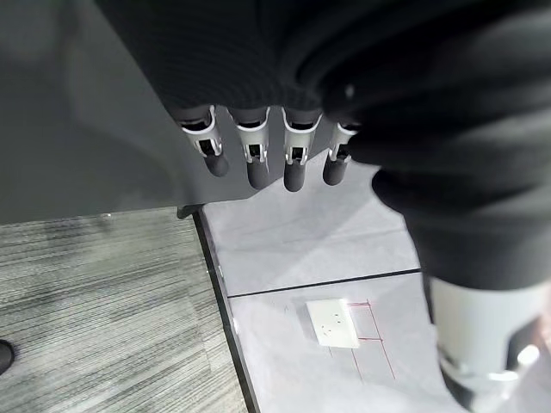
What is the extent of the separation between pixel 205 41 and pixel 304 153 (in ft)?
0.348

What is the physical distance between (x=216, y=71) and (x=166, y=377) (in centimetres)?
73.3

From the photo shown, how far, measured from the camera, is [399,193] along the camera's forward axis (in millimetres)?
74

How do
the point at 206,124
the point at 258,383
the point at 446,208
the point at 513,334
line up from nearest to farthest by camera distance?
the point at 446,208 < the point at 513,334 < the point at 206,124 < the point at 258,383

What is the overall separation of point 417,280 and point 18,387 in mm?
693

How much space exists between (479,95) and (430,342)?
0.432 m

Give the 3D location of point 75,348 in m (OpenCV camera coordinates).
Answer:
(-0.406, 0.250, 0.531)

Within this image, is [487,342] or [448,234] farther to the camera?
[487,342]

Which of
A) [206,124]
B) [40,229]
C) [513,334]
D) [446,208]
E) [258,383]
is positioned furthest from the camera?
[258,383]

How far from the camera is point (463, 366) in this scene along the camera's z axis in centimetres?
10.7

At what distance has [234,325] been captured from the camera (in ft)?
2.482

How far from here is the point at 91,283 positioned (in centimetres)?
57.3

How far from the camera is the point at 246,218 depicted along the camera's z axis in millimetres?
690

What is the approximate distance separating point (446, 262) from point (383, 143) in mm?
43

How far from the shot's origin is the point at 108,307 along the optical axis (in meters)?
0.583

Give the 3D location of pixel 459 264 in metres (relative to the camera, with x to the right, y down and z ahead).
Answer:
(0.051, 0.012, 0.078)

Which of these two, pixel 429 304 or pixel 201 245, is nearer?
pixel 429 304

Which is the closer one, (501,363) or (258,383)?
(501,363)

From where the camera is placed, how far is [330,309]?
521 mm

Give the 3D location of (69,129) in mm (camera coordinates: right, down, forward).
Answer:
(-161, -70, 204)

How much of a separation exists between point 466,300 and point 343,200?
39.0 centimetres

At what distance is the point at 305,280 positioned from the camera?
56.4cm

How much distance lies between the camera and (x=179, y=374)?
65.2 cm
